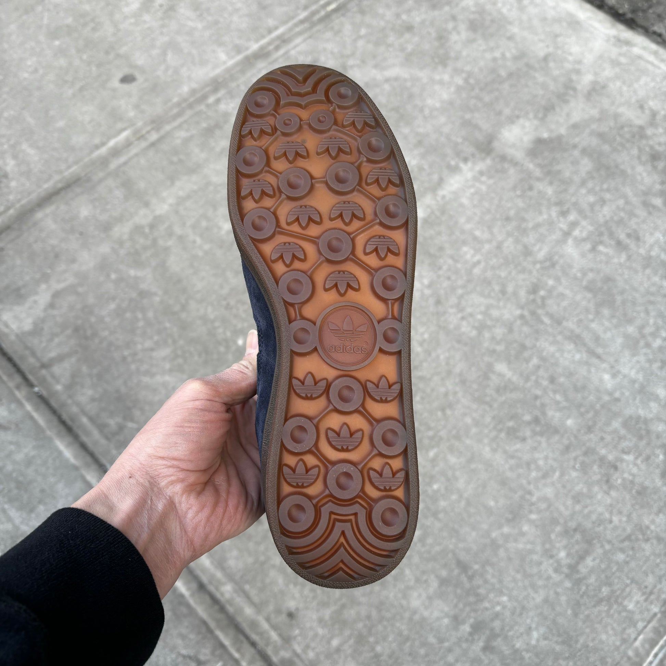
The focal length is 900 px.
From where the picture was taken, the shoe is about 0.503 metres away.
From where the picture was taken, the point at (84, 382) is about 0.691 metres away.
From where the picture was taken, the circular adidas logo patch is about 0.502 metres away.
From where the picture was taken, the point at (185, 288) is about 0.714 metres away.
